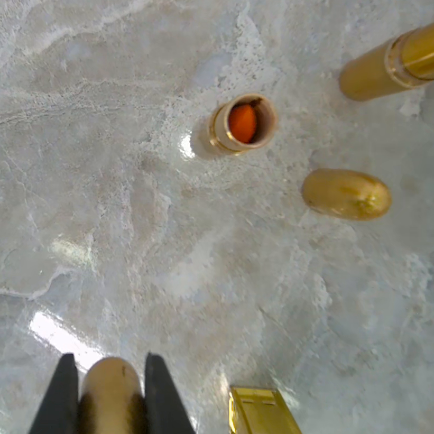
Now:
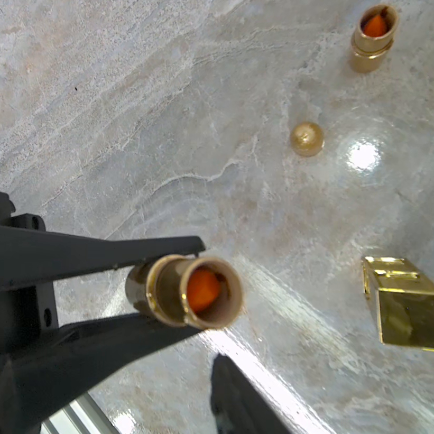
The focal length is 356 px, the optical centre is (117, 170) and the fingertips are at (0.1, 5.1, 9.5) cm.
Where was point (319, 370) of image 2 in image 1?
out of view
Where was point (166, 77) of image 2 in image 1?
out of view
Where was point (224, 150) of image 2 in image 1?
[50, 254]
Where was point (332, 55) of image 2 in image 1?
[180, 127]
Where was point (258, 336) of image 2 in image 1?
out of view
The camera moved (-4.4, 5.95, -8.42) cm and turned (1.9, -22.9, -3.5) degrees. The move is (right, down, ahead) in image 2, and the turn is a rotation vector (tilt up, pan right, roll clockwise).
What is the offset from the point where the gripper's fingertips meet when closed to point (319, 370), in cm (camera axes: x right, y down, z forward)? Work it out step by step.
Match in image 1: out of view, so can't triangulate
Depth by eye ≈ 22.8 cm
Right of the camera ≈ 13.1 cm
Down from the camera ≈ 12.0 cm
From the fingertips = (right, down, depth) - fingertips = (13.1, 12.0, 22.8) - (0.1, 5.1, 9.5) = (13.0, 6.9, 13.3) cm
If I closed now, would that point be between the fingertips? no
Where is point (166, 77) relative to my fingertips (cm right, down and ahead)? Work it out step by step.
Match in image 1: out of view, so can't triangulate
Depth by eye ≈ 28.7 cm
Right of the camera ≈ 4.0 cm
Down from the camera ≈ -7.0 cm
From the fingertips = (right, down, depth) - fingertips = (4.0, -7.0, 28.7) - (0.1, 5.1, 9.5) = (3.9, -12.1, 19.2) cm
If I closed now, would that point be between the fingertips? no
